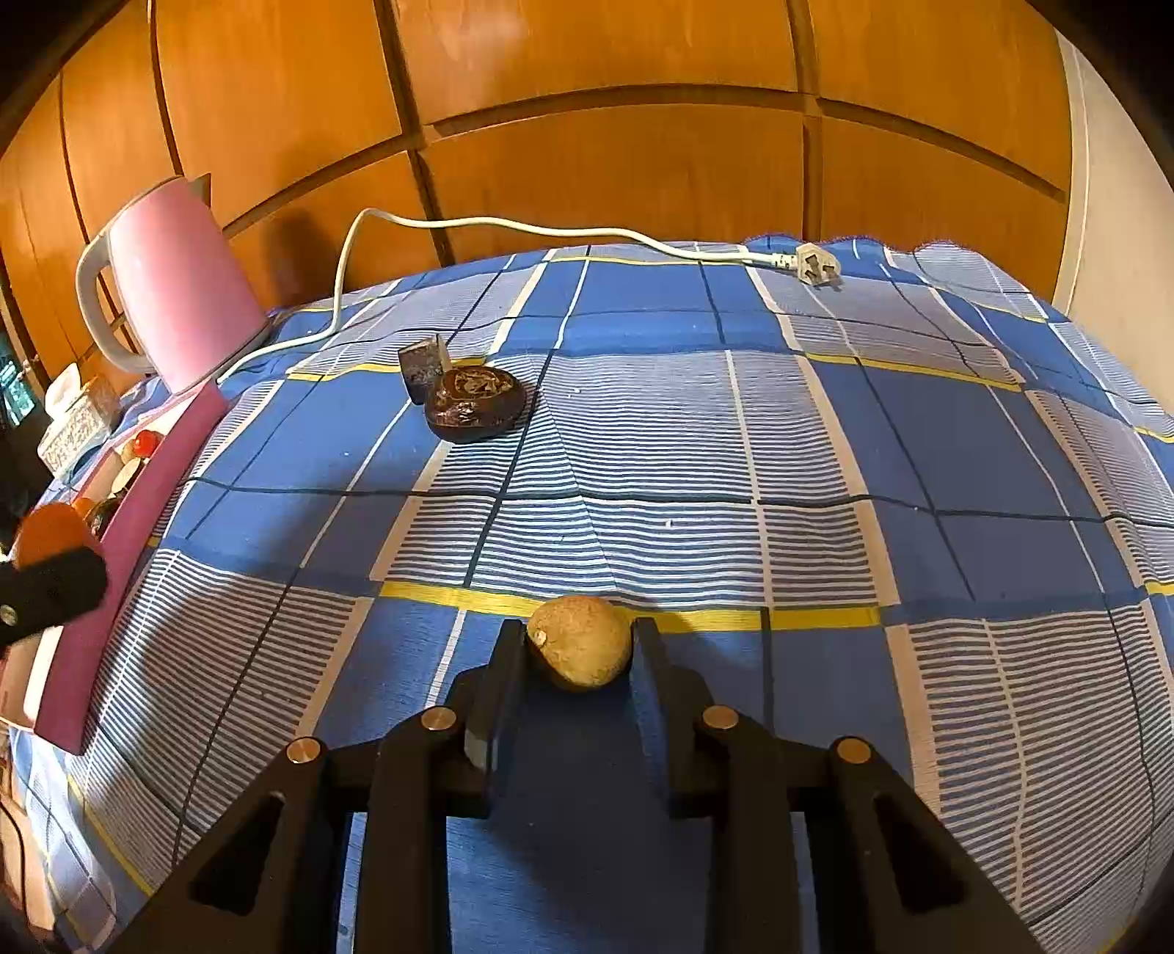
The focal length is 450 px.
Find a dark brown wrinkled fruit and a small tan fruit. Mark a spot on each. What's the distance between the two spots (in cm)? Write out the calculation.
Dark brown wrinkled fruit: pixel (475, 402), depth ~ 18.5 cm
Small tan fruit: pixel (580, 637), depth ~ 10.6 cm
Gap in the image plane ~ 8.9 cm
Depth gap = 18.5 - 10.6 = 7.9 cm
Distance = sqrt(gap in the image plane**2 + depth gap**2) = sqrt(8.9**2 + 7.9**2) = 11.9 cm
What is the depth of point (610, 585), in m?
0.135
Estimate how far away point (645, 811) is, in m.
0.088
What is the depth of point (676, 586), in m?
0.132
